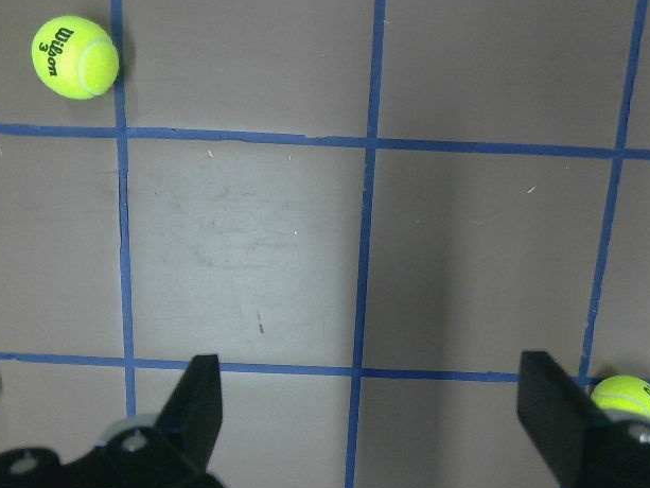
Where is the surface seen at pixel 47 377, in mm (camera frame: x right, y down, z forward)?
(-294, 141, 529)

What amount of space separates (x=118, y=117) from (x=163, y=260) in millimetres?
144

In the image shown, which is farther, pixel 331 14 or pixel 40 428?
pixel 40 428

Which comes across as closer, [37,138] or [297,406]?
[37,138]

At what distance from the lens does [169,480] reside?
0.084 m

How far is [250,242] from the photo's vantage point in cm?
49.6

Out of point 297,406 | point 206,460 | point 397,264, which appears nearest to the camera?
point 206,460

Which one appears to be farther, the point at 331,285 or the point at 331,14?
the point at 331,285

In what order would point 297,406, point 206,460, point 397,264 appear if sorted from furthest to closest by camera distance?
point 297,406 > point 397,264 > point 206,460

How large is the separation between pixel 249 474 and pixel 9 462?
1.661ft

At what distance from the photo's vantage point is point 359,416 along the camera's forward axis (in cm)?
53.4

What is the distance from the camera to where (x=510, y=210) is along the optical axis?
0.486m

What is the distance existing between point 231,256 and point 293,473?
0.253 metres

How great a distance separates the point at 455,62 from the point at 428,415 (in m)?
0.361

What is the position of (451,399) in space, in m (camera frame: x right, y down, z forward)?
(0.135, 0.166, 0.529)

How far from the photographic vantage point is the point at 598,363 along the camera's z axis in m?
0.518

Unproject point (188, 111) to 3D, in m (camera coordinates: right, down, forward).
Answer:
(-0.129, -0.125, 0.471)

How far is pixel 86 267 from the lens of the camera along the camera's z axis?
0.504m

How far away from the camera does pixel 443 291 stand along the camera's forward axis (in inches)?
19.85

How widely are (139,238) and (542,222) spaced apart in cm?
40.1

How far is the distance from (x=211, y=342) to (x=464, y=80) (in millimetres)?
361

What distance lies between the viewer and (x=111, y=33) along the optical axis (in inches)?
18.03

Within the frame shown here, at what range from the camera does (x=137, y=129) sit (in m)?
0.475
